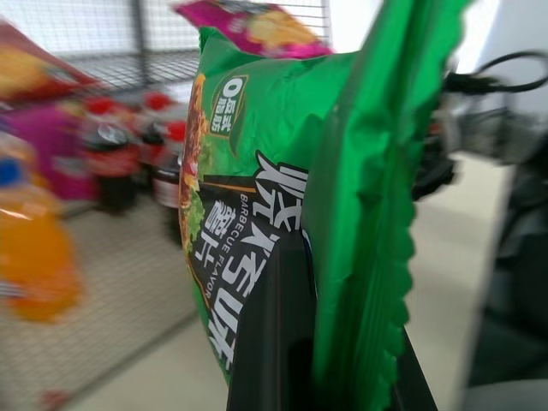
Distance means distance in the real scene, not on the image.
The direct distance between point (62, 171) and point (413, 368) works out to 0.54 meters.
Point (314, 39) has a depth from the camera of 0.45 meters.
Looking at point (62, 171) and point (49, 195), the camera sits closer to point (49, 195).
The distance from the camera to point (413, 368) comes out to 0.06 meters.
